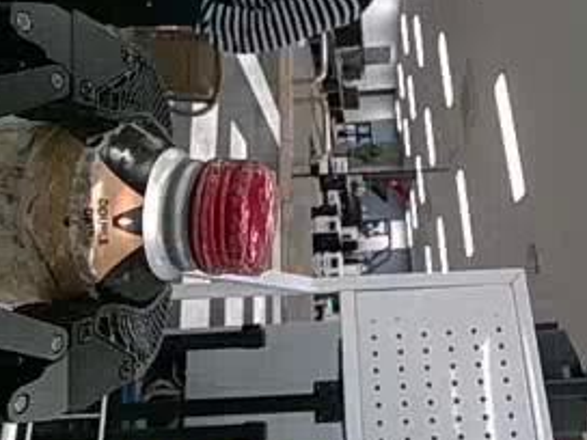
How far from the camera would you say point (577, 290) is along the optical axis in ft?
10.06

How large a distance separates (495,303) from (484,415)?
107 mm

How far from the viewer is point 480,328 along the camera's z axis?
1.479 ft

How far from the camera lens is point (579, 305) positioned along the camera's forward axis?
3030 millimetres

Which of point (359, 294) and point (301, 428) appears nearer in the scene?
point (359, 294)

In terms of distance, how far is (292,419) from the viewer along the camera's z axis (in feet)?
6.80

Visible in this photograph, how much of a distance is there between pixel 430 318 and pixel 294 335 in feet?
5.87

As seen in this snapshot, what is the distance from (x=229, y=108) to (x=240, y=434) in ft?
11.80

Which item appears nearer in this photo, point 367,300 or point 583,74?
point 367,300

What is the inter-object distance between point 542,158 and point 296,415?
2.79 metres

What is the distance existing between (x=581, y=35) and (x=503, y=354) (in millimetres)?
3238

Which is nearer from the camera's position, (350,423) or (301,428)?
(350,423)

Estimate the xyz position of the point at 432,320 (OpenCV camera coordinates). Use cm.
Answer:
(14.0, 10.1, 46.0)

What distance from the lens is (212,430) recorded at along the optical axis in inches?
64.33

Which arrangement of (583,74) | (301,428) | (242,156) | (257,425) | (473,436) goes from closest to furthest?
(473,436)
(257,425)
(301,428)
(583,74)
(242,156)

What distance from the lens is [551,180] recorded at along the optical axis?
340.2cm

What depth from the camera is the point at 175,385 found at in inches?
86.53

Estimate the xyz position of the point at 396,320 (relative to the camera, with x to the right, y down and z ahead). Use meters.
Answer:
(0.104, 0.101, 0.465)

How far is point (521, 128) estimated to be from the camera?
12.932 ft

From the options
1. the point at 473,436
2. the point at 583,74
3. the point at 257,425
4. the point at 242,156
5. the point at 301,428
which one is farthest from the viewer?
the point at 242,156

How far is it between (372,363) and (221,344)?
1.32 meters

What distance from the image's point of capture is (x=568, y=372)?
4.108 feet

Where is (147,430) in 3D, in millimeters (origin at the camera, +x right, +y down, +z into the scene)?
(-498, 727, 1671)
